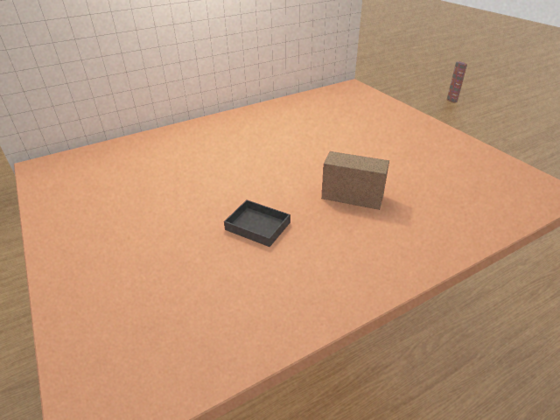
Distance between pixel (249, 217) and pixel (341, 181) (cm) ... 18.9
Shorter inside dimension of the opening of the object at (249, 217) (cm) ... 7.1
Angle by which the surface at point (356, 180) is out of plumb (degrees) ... 0
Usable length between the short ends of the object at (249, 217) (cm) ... 9.2
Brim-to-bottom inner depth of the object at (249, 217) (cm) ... 1.8
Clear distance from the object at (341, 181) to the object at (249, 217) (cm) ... 9.7
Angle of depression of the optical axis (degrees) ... 38
